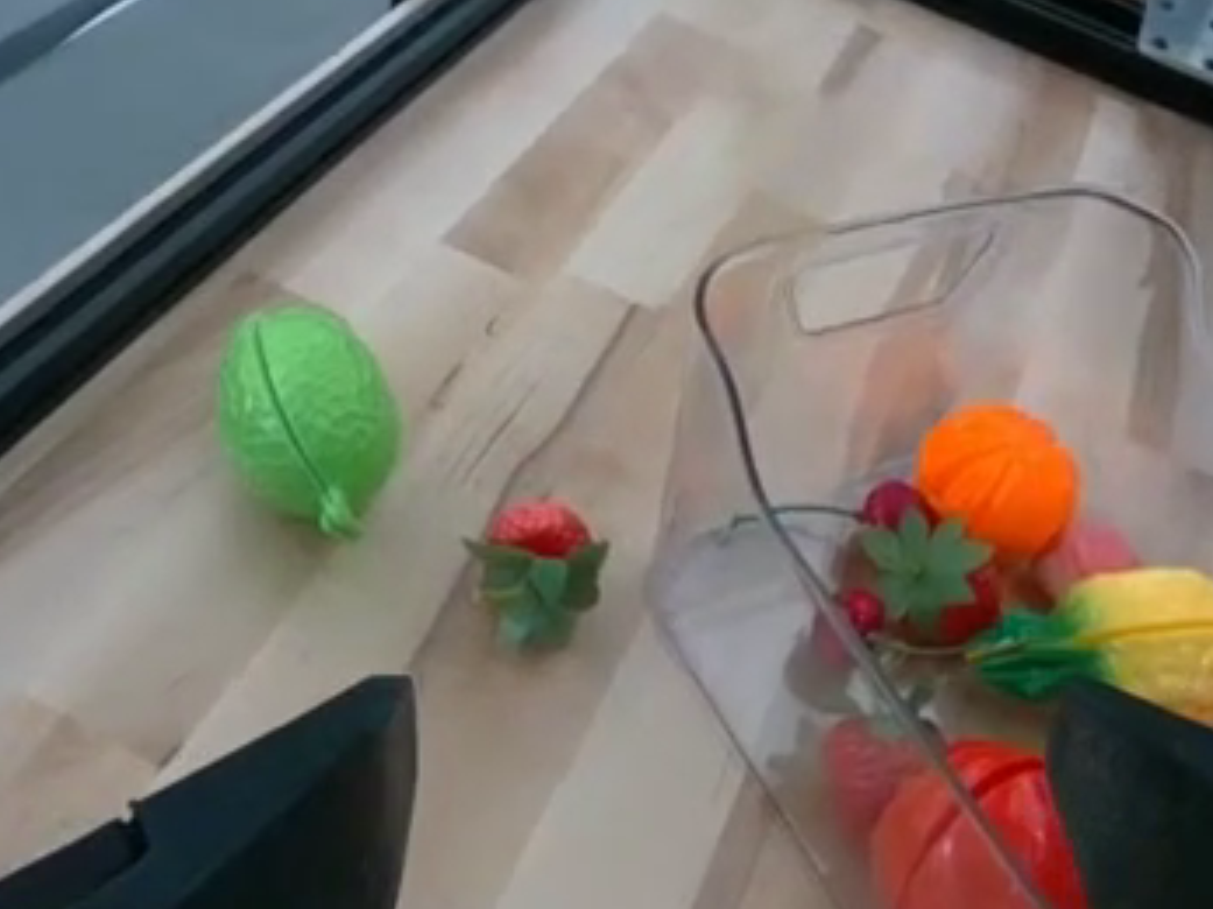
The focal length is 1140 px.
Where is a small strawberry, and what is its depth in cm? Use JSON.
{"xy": [536, 554], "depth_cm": 30.7}
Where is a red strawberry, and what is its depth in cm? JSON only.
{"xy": [872, 760], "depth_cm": 29.1}
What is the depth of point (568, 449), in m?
0.370
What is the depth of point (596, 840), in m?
0.290
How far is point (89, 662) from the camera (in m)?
0.290
